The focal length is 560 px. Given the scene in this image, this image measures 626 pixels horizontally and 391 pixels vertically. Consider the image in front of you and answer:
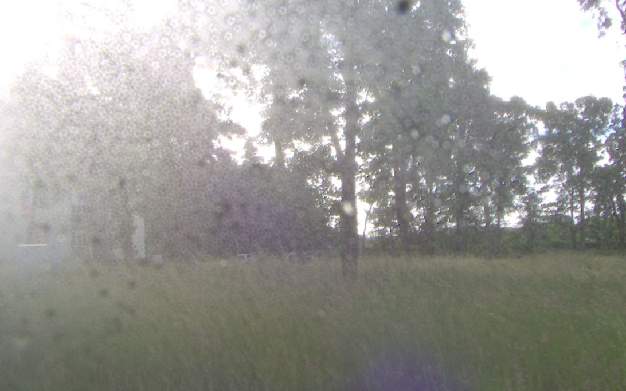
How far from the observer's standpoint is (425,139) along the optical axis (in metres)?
18.9

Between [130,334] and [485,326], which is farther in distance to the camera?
[130,334]

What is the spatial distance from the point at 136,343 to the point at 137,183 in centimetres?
2050

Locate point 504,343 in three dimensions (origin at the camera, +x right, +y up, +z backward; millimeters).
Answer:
(1247, -929, -3617)

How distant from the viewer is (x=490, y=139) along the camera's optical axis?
4731 centimetres

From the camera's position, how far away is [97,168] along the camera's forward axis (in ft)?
56.1

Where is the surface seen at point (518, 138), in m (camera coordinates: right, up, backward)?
(16.48, 4.37, -46.18)

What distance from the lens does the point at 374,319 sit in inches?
169

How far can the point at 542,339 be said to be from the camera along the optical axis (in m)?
3.94

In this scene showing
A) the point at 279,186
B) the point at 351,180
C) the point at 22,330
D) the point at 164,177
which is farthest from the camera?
the point at 164,177

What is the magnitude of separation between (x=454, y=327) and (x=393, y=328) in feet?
2.16

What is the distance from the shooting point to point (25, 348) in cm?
531

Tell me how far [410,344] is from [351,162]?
15.8 m

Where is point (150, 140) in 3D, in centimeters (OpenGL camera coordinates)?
(-818, 264, -2858)

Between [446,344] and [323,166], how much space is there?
625 inches

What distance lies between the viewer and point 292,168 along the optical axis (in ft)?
65.9

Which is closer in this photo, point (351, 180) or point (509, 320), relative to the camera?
point (509, 320)

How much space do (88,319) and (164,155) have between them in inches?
934

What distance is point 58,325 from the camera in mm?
5417

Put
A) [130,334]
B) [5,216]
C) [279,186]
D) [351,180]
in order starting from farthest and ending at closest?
[5,216], [279,186], [351,180], [130,334]

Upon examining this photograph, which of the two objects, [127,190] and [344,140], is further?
[127,190]

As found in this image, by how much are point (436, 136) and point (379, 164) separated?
92.2 inches

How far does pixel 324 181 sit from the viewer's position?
22.5 m
